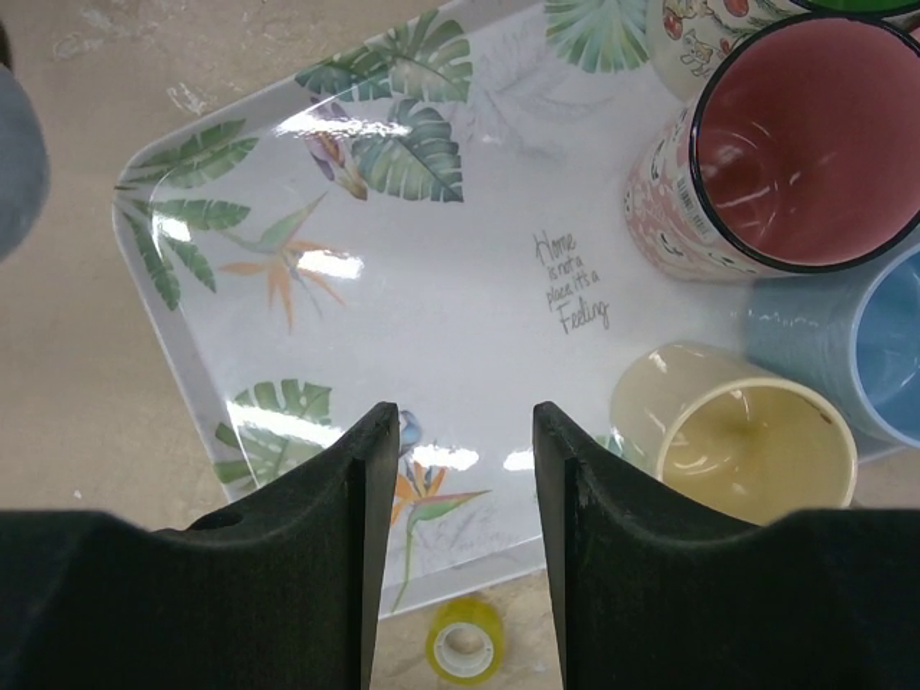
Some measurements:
**Question:** How far is it from the fingertips to the slate blue-grey mug near (838, 334)?
**Answer:** 7.0 inches

**Question:** How far is it from the fingertips to the tray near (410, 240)?
**Answer:** 7.5 inches

